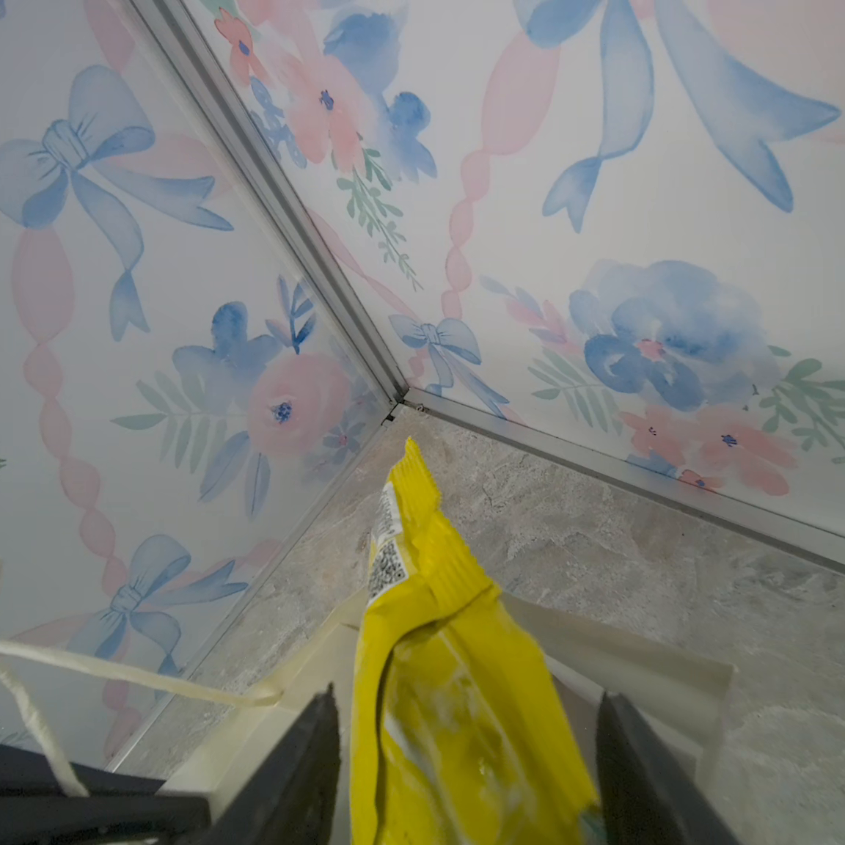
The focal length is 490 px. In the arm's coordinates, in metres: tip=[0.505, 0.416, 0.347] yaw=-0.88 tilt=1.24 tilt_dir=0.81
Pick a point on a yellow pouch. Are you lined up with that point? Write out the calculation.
Yellow pouch: pixel (469, 777)
Where the gripper would land if lowered vertically: (470, 729)
Offset right in the picture ≈ -0.002 m
Offset up in the picture ≈ -0.007 m
Picture right, in the arm's axes = (cos(yaw), sin(yaw)) = (cos(-0.88), sin(-0.88)) = (0.637, -0.771)
Picture up, in the arm's axes = (-sin(yaw), cos(yaw)) = (0.771, 0.637)
Move = offset right × picture right + offset up × picture up = -0.002 × (0.637, -0.771) + (-0.007) × (0.771, 0.637) = (-0.007, -0.003) m
New position = tip + move = (0.505, 0.416) + (-0.007, -0.003) = (0.498, 0.413) m
Length of the move = √((-0.007)² + (-0.003)²) = 0.008 m
Lined up (within 0.02 m)? 0.008 < 0.02, so yes
